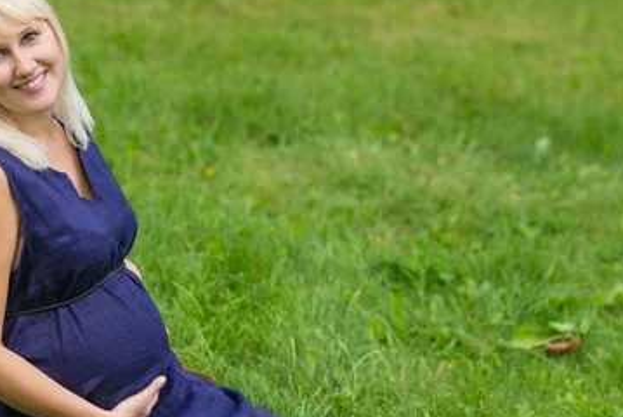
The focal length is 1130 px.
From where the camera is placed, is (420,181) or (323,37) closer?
(420,181)

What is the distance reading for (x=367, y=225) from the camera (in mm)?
5250

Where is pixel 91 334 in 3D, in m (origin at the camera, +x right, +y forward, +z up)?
(-0.56, 2.84, -0.32)

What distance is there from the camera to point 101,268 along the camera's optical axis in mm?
2876

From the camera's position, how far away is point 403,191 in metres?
5.59

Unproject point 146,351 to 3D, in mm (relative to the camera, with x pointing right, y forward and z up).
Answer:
(-433, 2951, -376)

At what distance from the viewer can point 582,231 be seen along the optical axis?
5.50 metres

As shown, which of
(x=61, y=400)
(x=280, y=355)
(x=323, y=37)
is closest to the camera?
(x=61, y=400)

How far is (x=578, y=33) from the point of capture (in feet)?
31.3

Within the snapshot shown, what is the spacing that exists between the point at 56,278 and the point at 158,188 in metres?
2.43

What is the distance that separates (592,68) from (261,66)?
103 inches

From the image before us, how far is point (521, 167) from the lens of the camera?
632 cm

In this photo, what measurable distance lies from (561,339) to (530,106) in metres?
3.14

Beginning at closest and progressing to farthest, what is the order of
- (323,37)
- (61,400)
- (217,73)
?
(61,400) < (217,73) < (323,37)

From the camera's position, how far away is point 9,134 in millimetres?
2715

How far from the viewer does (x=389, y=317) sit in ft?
14.0

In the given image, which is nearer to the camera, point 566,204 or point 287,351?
point 287,351

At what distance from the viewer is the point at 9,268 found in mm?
2647

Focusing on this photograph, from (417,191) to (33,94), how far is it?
308cm

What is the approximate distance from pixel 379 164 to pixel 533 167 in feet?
3.31

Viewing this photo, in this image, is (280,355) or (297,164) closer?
(280,355)

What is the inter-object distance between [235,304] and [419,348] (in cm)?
68

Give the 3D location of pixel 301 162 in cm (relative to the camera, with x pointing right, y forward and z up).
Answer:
(-6, 595, 24)
